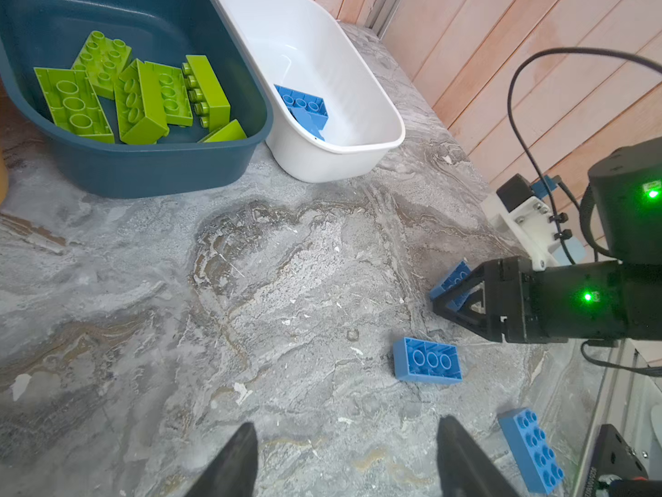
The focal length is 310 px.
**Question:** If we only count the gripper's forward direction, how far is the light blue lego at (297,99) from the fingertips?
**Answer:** 12.9 in

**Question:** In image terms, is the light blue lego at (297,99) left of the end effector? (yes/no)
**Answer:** yes

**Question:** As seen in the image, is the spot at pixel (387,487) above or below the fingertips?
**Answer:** below

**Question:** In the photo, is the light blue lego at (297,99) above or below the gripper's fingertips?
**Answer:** above

